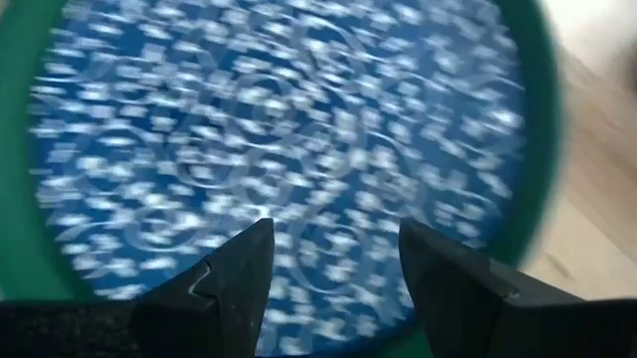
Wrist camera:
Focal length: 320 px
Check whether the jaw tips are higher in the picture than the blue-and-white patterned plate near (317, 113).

No.

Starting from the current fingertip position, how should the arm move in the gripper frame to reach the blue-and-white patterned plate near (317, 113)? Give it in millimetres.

Roughly 11 millimeters left, 31 millimeters up and 52 millimeters forward.

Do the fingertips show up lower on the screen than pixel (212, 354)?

No.

